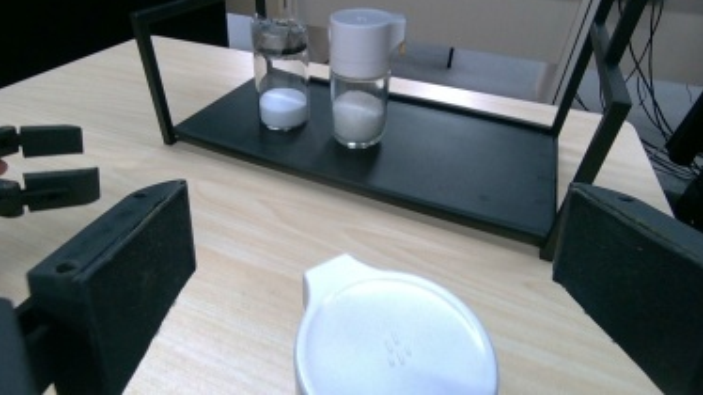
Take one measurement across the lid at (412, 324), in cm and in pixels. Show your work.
Real span ≈ 5.6 cm
Edges: (299, 324), (480, 324)
Apparent span = 480 - 299 = 181 px
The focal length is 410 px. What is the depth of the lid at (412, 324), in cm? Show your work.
Distance from the camera = focal length × real span / apparent span = 410 × 5.6 / 181 = 12.7 cm
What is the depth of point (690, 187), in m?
1.282
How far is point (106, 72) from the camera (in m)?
0.608
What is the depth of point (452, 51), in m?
2.513
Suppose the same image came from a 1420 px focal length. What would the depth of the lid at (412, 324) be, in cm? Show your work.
Distance from the camera = focal length × real span / apparent span = 1420 × 5.6 / 181 = 43.9 cm
